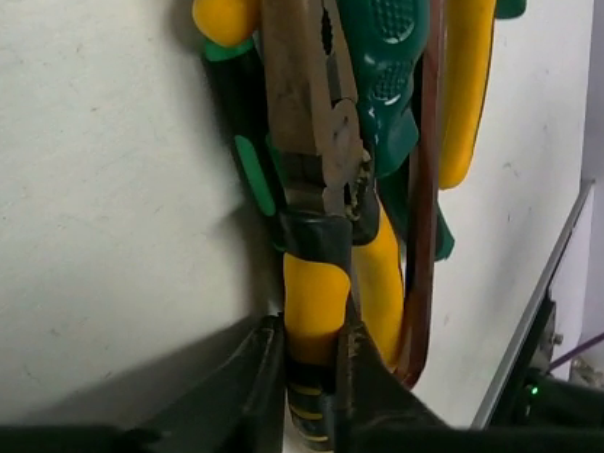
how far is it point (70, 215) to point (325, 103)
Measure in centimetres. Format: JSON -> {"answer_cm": 5.2}
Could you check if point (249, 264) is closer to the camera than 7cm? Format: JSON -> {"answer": false}
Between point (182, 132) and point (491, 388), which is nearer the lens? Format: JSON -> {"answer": "point (182, 132)"}
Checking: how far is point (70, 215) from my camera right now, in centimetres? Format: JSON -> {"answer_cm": 10.0}
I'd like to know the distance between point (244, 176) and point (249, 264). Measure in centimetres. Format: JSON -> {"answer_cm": 2.2}
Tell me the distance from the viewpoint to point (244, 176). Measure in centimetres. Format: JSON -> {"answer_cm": 13.6}
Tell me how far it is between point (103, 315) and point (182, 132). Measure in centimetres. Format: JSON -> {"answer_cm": 4.0}
